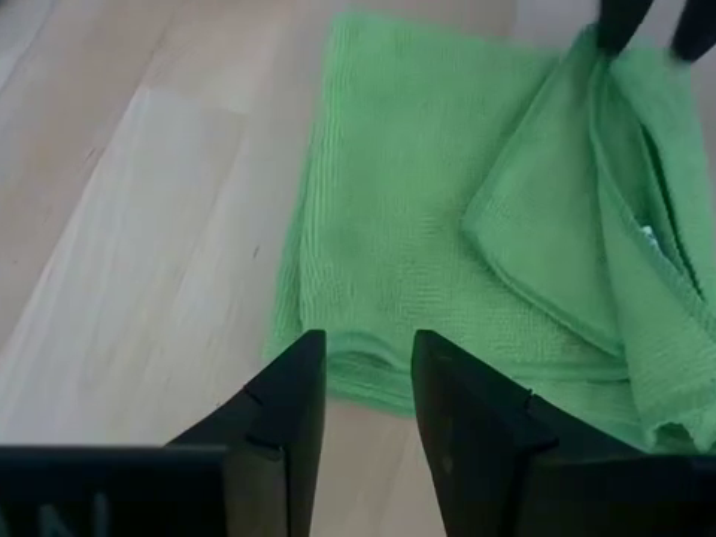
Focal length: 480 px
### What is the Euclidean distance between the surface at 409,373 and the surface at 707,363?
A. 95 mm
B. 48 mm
A. 95 mm

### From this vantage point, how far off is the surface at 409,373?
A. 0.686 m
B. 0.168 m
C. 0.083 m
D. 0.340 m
B. 0.168 m

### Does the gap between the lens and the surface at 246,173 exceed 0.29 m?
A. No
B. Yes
A. No

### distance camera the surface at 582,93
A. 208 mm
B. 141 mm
A. 208 mm

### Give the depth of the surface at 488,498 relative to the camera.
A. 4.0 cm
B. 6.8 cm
B. 6.8 cm

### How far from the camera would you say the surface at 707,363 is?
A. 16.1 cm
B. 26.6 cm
A. 16.1 cm

